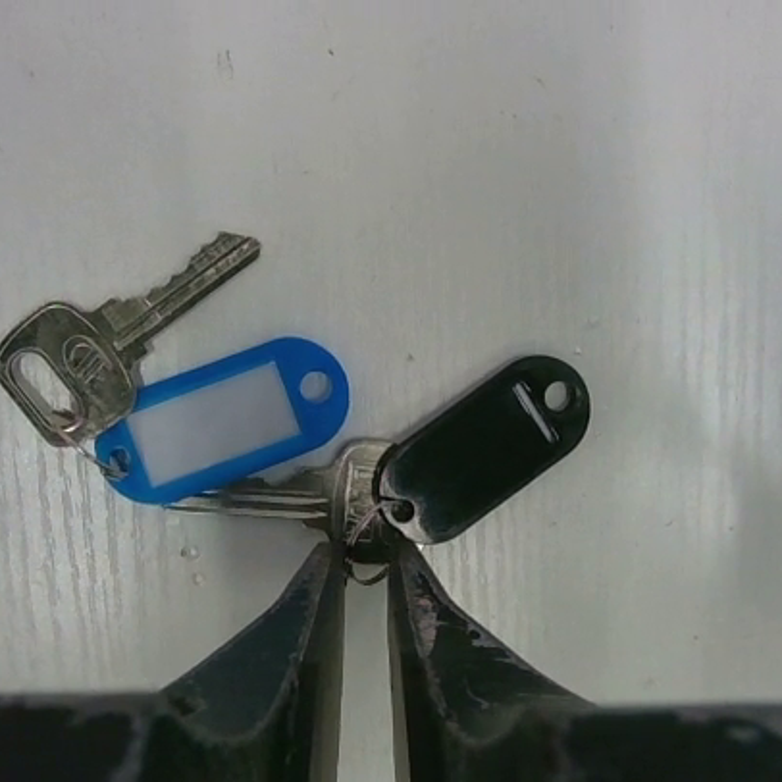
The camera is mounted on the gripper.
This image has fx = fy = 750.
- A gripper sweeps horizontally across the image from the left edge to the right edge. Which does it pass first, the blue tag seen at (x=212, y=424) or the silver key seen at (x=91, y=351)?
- the silver key
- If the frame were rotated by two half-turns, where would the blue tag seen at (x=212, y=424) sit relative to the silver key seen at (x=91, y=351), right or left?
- right
